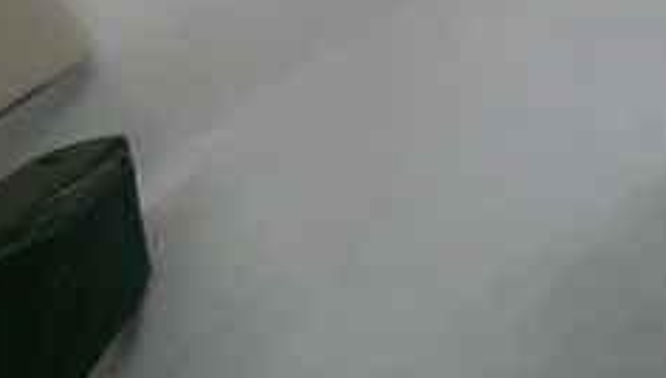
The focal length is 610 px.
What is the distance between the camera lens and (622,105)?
0.337 feet

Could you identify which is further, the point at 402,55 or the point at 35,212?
the point at 402,55

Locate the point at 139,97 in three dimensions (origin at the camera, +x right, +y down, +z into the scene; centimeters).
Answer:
(-3.3, -1.6, 11.0)

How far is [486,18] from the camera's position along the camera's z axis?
0.112 m

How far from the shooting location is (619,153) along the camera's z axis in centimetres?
9.9

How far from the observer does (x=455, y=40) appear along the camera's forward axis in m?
0.110

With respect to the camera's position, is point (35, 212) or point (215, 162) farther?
point (215, 162)

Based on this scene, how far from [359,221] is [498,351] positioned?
0.029 meters

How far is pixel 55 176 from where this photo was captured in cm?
7.5

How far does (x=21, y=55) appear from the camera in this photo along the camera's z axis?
0.101 meters

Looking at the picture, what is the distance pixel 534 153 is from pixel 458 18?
0.030 meters

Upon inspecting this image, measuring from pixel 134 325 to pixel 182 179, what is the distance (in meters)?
0.024

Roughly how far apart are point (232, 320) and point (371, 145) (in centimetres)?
3.6

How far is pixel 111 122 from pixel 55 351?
0.049 metres

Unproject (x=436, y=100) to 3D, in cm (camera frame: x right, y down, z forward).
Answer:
(1.8, -1.6, 10.6)

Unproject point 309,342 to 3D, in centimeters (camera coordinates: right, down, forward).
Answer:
(-0.3, 2.3, 9.2)

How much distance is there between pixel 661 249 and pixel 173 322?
7.7 centimetres

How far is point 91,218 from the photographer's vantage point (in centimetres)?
7.5

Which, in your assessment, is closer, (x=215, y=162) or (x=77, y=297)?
(x=77, y=297)

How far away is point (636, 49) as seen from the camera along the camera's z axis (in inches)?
4.21

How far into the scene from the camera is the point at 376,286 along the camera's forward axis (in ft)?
0.309
